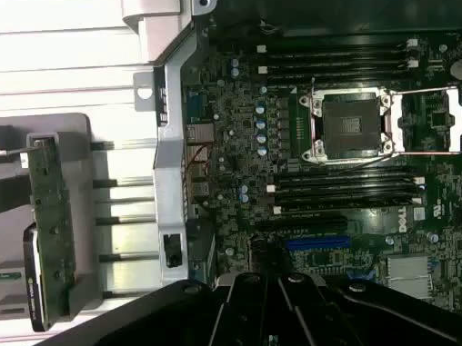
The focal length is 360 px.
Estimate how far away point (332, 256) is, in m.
0.36
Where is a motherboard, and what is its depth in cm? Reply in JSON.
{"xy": [338, 147], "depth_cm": 36.0}
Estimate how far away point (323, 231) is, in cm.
36.3
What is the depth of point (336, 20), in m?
0.31
